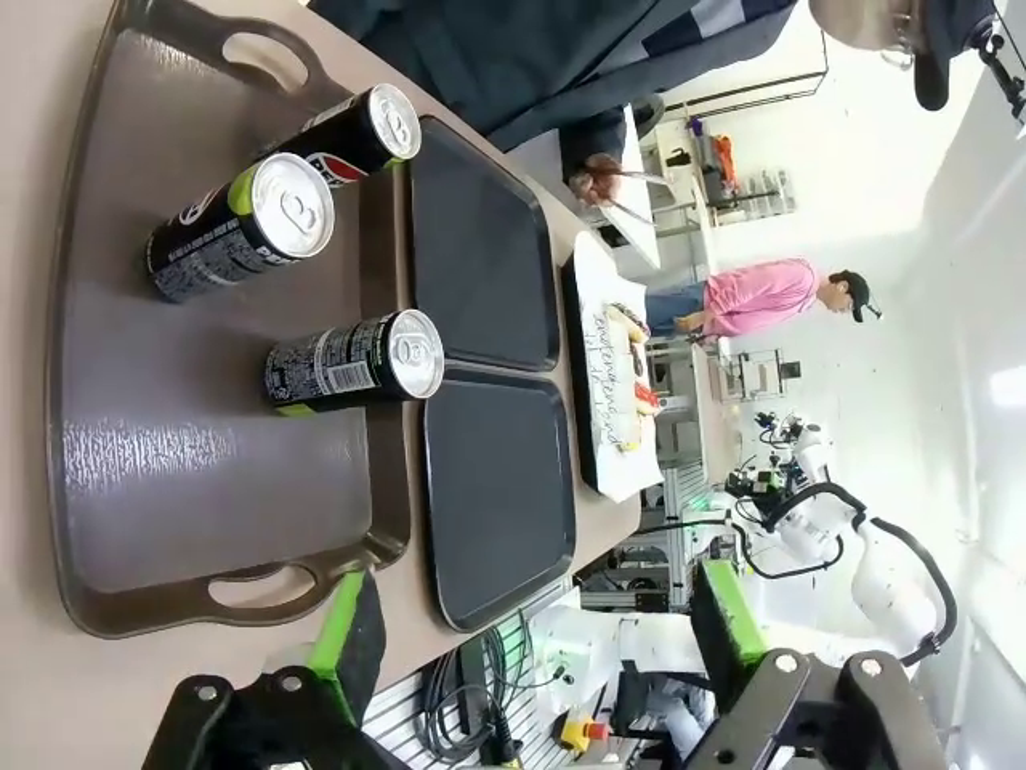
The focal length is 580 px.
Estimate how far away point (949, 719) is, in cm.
257.9
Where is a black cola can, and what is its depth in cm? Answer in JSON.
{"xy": [382, 360], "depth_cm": 30.6}
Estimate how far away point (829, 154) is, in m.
3.71
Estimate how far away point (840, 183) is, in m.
3.72
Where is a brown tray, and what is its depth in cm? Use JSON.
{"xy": [186, 488], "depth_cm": 30.3}
